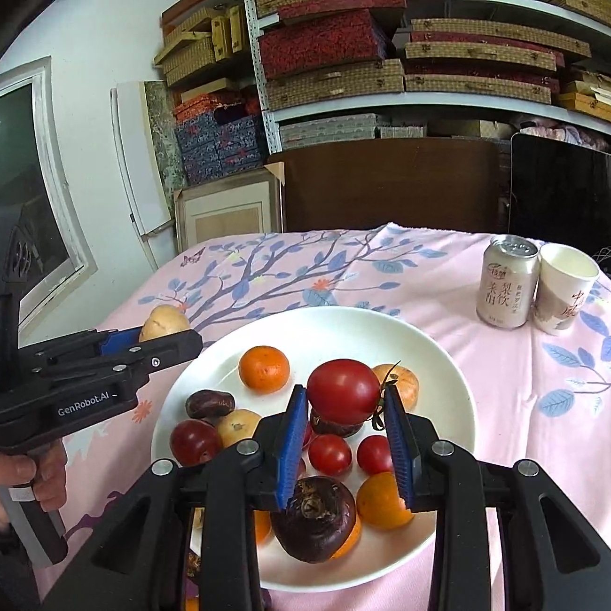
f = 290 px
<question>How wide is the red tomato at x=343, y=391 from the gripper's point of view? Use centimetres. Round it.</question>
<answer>3 centimetres</answer>
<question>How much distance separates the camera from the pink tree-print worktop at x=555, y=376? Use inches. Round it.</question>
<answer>9 inches</answer>
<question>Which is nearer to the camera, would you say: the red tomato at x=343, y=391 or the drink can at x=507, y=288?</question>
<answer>the red tomato</answer>
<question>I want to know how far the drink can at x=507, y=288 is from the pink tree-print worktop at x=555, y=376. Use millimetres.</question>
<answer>101 millimetres</answer>
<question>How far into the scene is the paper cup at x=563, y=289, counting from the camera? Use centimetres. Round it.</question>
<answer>23 centimetres</answer>
